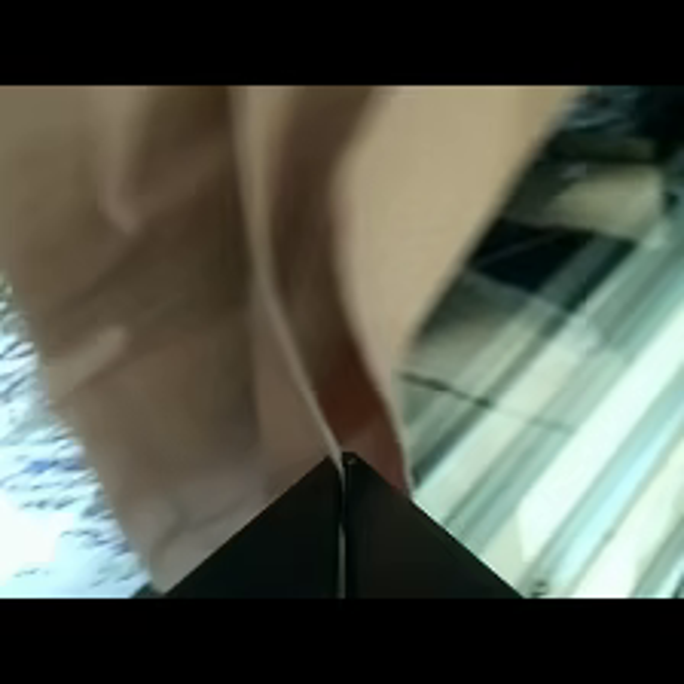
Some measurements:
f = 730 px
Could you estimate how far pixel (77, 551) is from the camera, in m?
About 0.215 metres.
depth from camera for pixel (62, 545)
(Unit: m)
About 0.212 metres.
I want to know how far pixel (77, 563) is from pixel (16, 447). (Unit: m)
About 0.042 metres.
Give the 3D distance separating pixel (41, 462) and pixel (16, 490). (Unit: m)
About 0.010 metres.
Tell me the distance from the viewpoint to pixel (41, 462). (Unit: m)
About 0.204 metres.
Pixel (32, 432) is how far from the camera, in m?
About 0.200 metres.
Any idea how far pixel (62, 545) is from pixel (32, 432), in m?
About 0.037 metres.
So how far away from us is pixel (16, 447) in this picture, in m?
About 0.199 metres.
